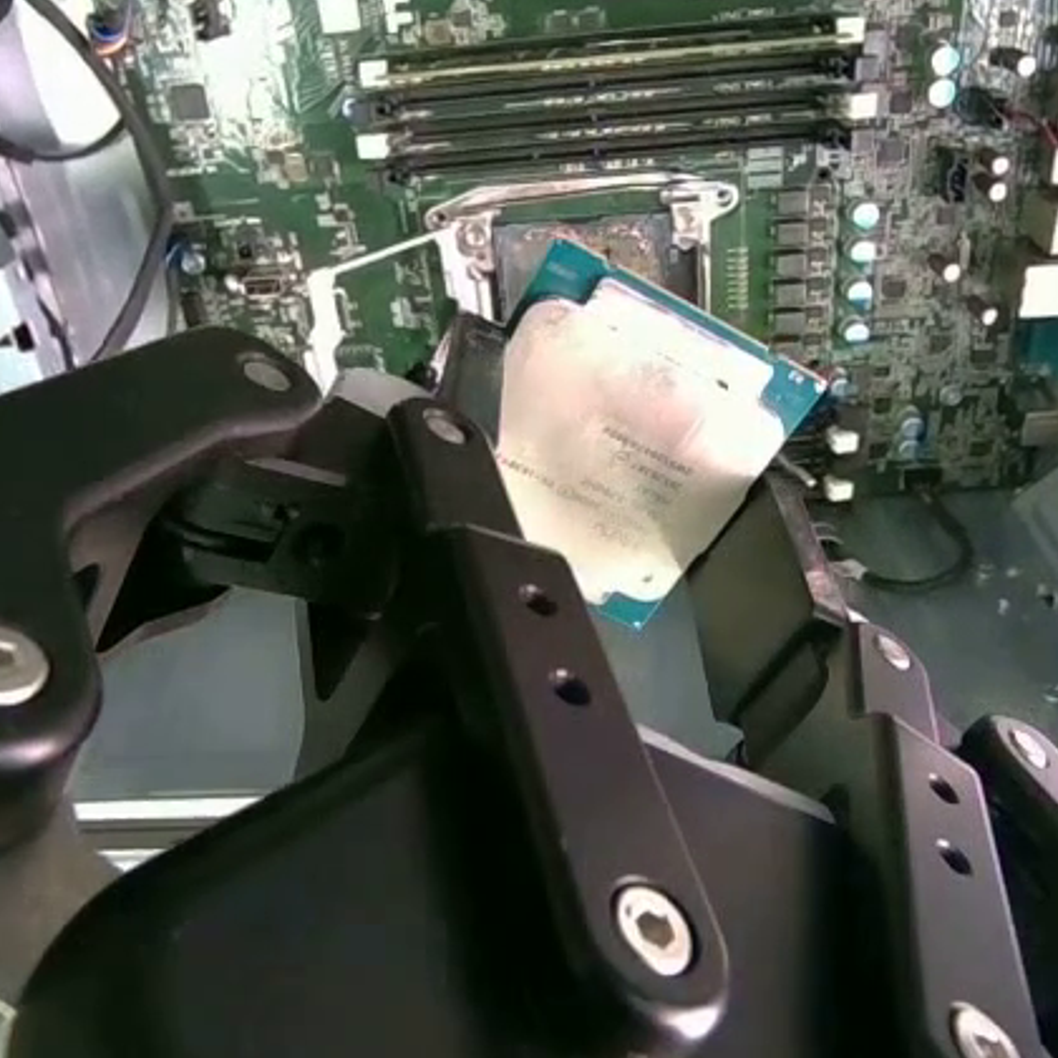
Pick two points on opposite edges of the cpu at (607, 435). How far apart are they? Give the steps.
True size ≈ 4.2 cm
Edge pixels: (501, 377), (737, 507)
Apparent size = √((737 - 501)² + (507 - 377)²) = 269 px
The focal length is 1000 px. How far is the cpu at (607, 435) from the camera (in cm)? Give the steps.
Depth = focal length × true size / apparent size = 1000 × 4.2 / 269 = 15.6 cm
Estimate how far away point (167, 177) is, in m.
0.320
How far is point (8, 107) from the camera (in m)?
0.332
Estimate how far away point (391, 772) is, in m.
0.077
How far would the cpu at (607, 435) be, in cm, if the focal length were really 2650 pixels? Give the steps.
Depth = focal length × true size / apparent size = 2650 × 4.2 / 269 = 41.4 cm
